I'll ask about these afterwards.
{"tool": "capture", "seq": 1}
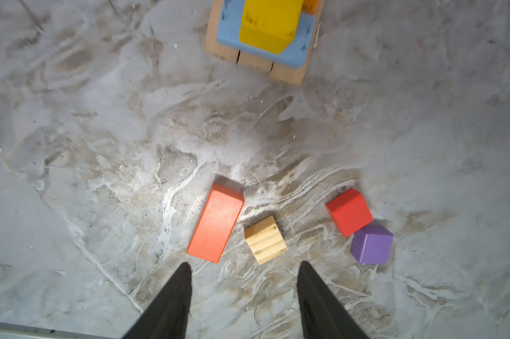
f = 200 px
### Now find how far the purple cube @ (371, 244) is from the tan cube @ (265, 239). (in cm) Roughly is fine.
Straight line: 10 centimetres.

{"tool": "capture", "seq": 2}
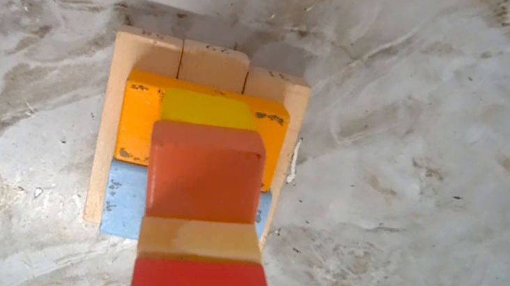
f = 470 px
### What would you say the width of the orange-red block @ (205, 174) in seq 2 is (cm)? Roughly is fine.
The orange-red block @ (205, 174) in seq 2: about 3 centimetres.

